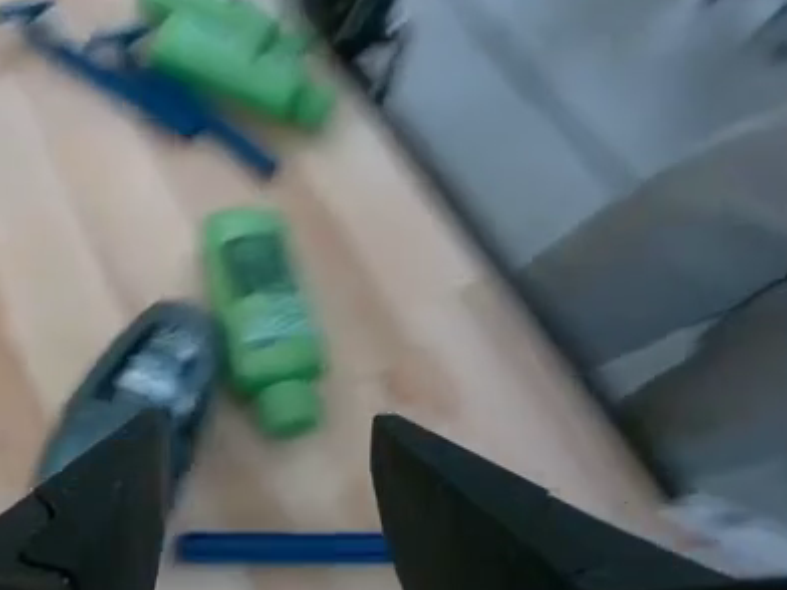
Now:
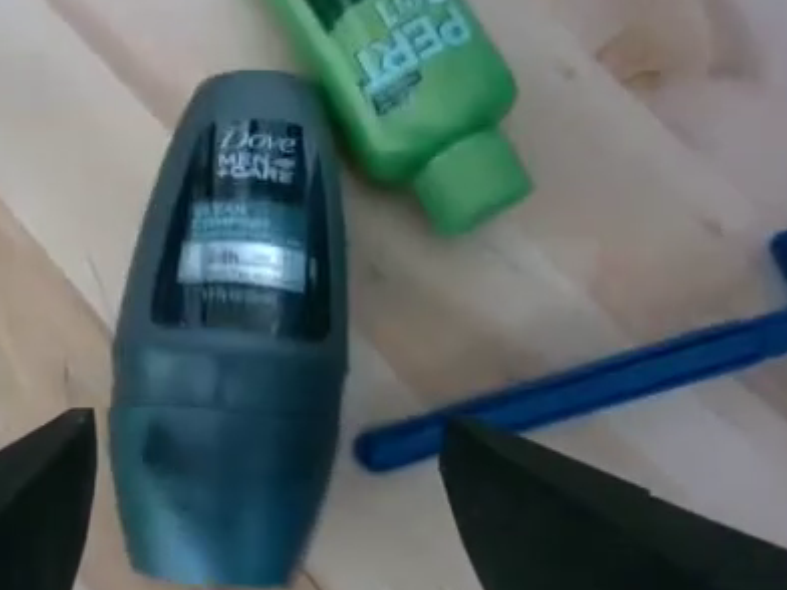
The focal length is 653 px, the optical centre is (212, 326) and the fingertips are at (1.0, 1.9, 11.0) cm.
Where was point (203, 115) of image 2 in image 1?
[154, 315]
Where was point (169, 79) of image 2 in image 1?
[135, 293]
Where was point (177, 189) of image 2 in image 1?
[128, 346]
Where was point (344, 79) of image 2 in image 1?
[235, 328]
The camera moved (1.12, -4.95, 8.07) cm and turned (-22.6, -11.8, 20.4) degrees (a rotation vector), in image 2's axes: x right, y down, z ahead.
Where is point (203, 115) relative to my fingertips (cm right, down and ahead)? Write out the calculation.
Same point in image 1: (154, 315)
Lens distortion: small
Without the rotation = (154, 315) rotated by (22.6, 11.8, -20.4) degrees = (239, 44)
Shift in y = 44 - 115 = -71 px
Pixels from centre = 44 - 326 = -282 px
Depth = (focal length * move down - pixels from centre * move ahead) / shift = (653 * (-4.95) - (-282) * 8.07) / (-71) = (-3232.35 - (-2275.74)) / (-71) = -956.61 / (-71) = 13.5 cm
Right of the camera = (x - centre x) * depth / focal length = (203 - 212) * 13.5 / 653 = -0.2 cm
Down from the camera = (y - centre y) * depth / focal length = (115 - 326) * 13.5 / 653 = -4.4 cm
Offset = (right, down, depth) - fingertips = (-0.2, -4.4, 13.5) - (1.0, 1.9, 11.0) = (-1.2, -6.3, 2.5) cm
Would the fingertips close on that exact spot? no
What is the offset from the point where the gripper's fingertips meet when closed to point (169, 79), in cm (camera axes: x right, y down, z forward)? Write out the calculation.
Same point in image 1: (135, 293)
Lens distortion: small
Without the rotation = (135, 293) rotated by (22.6, 11.8, -20.4) degrees = (212, 29)
Shift in y = 29 - 79 = -50 px
Pixels from centre = 29 - 326 = -297 px
Depth = (focal length * move down - pixels from centre * move ahead) / shift = (653 * (-4.95) - (-297) * 8.07) / (-50) = (-3232.35 - (-2396.79)) / (-50) = -835.56 / (-50) = 16.7 cm
Right of the camera = (x - centre x) * depth / focal length = (169 - 212) * 16.7 / 653 = -1.1 cm
Down from the camera = (y - centre y) * depth / focal length = (79 - 326) * 16.7 / 653 = -6.3 cm
Offset = (right, down, depth) - fingertips = (-1.1, -6.3, 16.7) - (1.0, 1.9, 11.0) = (-2.1, -8.2, 5.7) cm
Would the fingertips close on that exact spot? no
